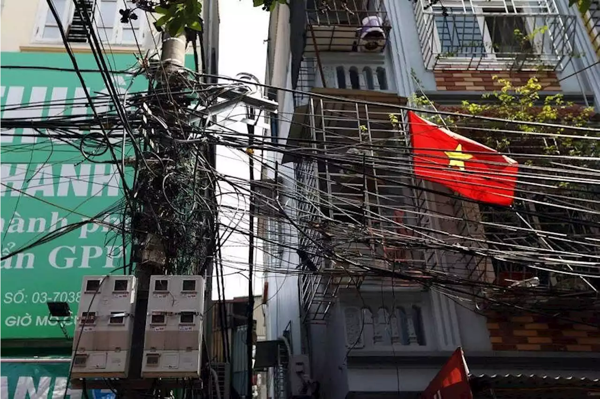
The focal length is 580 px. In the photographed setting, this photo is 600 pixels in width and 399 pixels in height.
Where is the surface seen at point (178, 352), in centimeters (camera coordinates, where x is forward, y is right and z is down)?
(464, -97, 122)

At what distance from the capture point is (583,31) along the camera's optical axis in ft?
32.4

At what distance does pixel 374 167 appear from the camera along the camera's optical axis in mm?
5129

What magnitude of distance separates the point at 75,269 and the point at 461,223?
5.37 metres

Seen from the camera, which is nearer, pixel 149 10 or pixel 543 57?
pixel 149 10

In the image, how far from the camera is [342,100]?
483 cm

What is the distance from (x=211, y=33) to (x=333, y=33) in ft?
15.1

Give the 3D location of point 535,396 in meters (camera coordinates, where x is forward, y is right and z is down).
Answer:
(5.66, 2.29, 1.91)

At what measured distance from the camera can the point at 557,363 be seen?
666cm

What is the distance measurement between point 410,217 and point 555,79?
387 cm

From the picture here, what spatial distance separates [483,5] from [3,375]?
359 inches

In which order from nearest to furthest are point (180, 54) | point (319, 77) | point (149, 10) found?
point (149, 10) → point (180, 54) → point (319, 77)

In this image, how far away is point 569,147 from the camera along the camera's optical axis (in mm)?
7848

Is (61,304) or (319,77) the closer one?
(61,304)

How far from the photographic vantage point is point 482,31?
31.7 feet

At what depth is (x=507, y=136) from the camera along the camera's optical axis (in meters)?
8.09

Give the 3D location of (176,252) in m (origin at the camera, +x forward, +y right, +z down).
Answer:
(5.67, -1.20, 0.52)

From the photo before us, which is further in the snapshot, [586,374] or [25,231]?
[25,231]

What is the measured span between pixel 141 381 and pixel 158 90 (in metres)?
2.75

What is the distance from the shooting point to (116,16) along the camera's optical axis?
38.2ft

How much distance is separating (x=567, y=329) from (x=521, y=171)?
199 centimetres

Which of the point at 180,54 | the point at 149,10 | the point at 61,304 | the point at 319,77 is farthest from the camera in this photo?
the point at 319,77

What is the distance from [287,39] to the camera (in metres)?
12.0
